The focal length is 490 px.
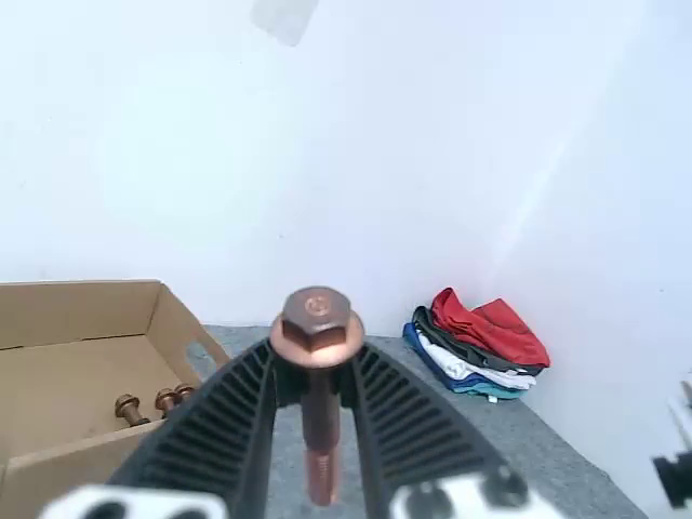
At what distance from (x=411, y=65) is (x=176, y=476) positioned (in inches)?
22.56

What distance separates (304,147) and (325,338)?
479 millimetres

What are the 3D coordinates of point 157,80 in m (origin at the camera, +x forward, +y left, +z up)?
(0.450, 0.172, 0.164)

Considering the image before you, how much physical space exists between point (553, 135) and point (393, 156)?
0.994 feet

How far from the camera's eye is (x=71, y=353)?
1.496 ft

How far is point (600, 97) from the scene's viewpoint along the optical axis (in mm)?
737

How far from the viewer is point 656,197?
0.655 meters

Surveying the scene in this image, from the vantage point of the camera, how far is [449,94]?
2.055 ft

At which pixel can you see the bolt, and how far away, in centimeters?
(316, 320), 10.3 centimeters

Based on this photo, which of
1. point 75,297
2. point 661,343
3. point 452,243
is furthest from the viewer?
point 452,243

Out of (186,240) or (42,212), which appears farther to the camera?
(186,240)

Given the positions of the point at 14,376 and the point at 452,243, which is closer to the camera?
the point at 14,376

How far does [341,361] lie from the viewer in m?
0.108

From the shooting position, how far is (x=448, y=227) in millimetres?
747

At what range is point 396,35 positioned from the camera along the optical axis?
549 mm

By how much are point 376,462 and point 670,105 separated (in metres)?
0.753

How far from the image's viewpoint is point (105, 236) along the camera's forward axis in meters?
0.496

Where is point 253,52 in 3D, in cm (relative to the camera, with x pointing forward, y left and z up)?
(48.0, 9.0, 20.3)
